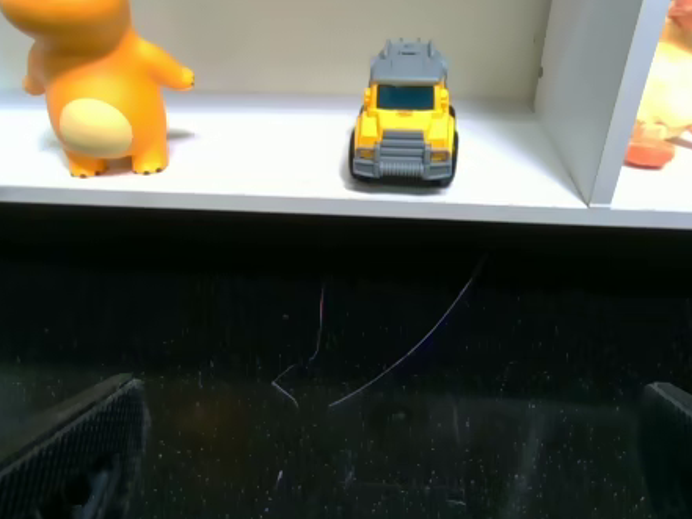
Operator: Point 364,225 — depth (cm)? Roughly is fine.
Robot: 45 centimeters
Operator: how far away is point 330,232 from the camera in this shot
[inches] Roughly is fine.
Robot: 18 inches
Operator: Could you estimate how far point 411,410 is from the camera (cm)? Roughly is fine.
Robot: 28 centimeters
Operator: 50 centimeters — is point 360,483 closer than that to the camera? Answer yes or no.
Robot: yes
